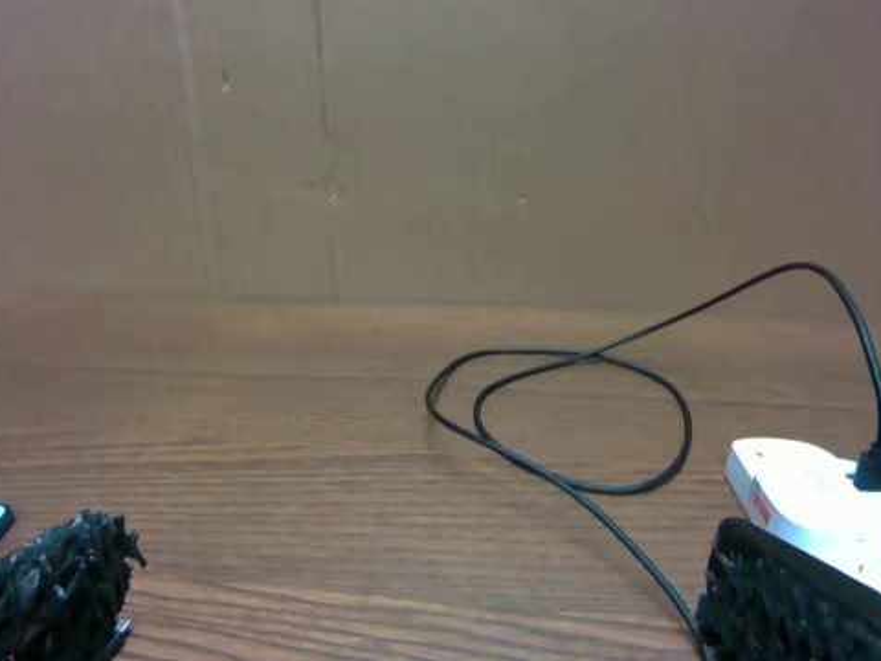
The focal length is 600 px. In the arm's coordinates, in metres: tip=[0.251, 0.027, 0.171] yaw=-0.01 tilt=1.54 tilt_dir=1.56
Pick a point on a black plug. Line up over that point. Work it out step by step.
Black plug: pixel (876, 469)
Going straight down, the gripper lands: below the image
Offset right in the image ≈ 0.211 m
Offset up in the image ≈ 0.152 m
Image right, in the arm's axes = (cos(yaw), sin(yaw)) = (cos(-0.01), sin(-0.01)) = (1.000, -0.010)
Image up, in the arm's axes = (-sin(yaw), cos(yaw)) = (0.010, 1.000)
Move = offset right × image right + offset up × image up = 0.211 × (1.000, -0.010) + 0.152 × (0.010, 1.000) = (0.213, 0.150) m
New position = tip + move = (0.251, 0.027) + (0.213, 0.150) = (0.464, 0.177) m
Distance to move = √(0.213² + 0.150²) = 0.261 m
Lined up before moving (within 0.02 m)? 0.261 ≥ 0.02, so no
